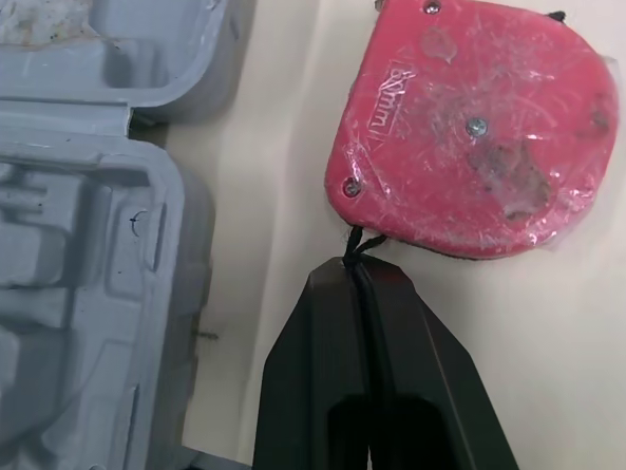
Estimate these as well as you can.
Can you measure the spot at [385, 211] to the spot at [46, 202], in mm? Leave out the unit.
90
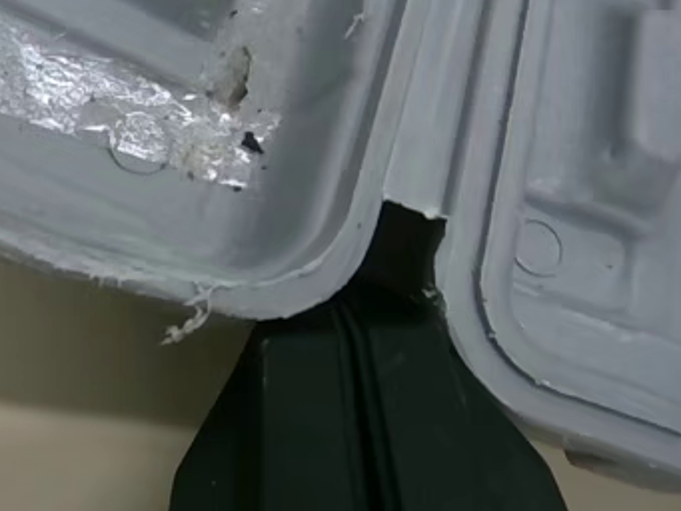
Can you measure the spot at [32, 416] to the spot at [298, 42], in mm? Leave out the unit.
58
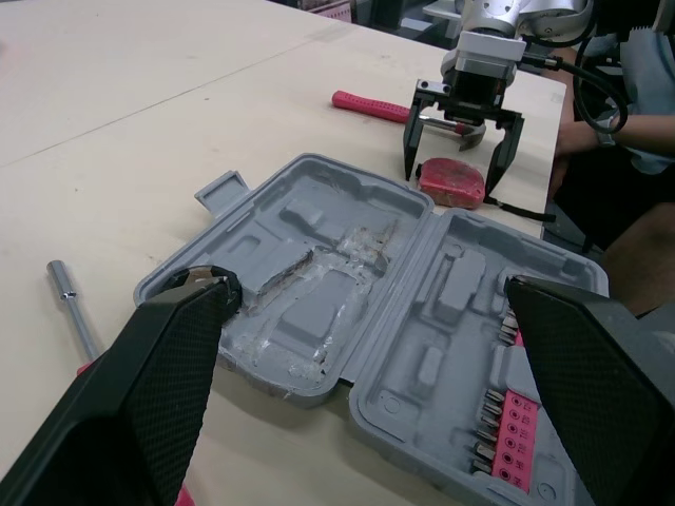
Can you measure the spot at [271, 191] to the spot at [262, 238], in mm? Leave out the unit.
54
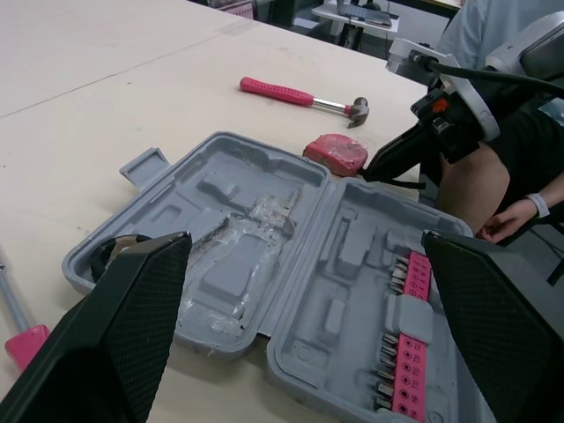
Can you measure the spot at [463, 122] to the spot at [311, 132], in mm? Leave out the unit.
191
